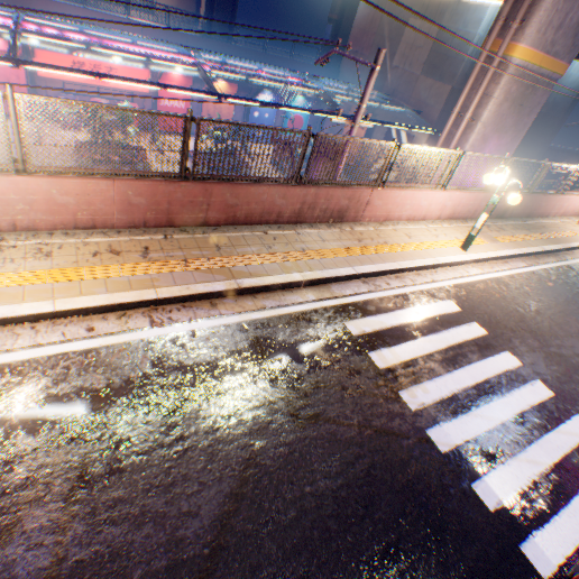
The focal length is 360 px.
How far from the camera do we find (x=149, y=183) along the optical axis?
6363 millimetres

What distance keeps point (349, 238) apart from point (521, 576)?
21.6 feet

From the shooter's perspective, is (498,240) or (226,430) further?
(498,240)

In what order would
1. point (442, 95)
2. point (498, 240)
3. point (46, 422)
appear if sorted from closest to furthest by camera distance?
point (46, 422) → point (498, 240) → point (442, 95)

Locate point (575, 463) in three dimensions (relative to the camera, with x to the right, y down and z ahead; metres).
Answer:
(4.31, 2.61, 5.62)

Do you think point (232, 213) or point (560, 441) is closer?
point (560, 441)

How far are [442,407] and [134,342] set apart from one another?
4774mm

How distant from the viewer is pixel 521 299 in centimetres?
927

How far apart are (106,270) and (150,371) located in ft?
6.61

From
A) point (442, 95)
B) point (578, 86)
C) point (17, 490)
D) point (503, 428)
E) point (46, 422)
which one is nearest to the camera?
point (17, 490)

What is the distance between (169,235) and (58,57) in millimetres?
23175

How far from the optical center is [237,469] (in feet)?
13.9

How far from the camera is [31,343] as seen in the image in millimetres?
4724

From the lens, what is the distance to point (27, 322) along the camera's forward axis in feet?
16.1

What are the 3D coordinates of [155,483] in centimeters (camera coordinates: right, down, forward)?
(-141, 202, 392)

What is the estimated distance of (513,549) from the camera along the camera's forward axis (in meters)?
4.40

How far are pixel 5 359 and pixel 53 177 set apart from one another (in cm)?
290

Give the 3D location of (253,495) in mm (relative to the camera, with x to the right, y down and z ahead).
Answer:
(-399, 2235, 4087)

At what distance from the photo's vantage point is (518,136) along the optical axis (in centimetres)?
1324

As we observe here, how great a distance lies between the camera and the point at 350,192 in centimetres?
881

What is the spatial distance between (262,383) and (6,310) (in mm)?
3546

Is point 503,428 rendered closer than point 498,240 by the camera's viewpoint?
Yes

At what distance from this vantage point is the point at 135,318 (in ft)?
18.0
